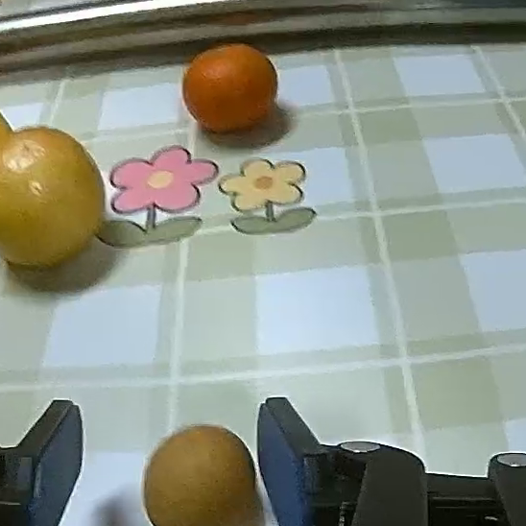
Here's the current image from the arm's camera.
Would moving the yellow-green fruit at pixel (x=39, y=193) left or right bring it to the horizontal centre of the image?
Options: right | left
-> right
The gripper's maximum opening is 2 centimeters. Is the small orange at pixel (x=231, y=80) too wide to go between the fingers?
Options: Yes | No
-> Yes
When the small orange at pixel (x=231, y=80) is moved to the yellow-green fruit at pixel (x=39, y=193), does it go right or left in the photo?
Options: right | left
-> left
To get the small orange at pixel (x=231, y=80) to the yellow-green fruit at pixel (x=39, y=193), which way does it have to go in the frame: down or up?
Options: up | down
-> down
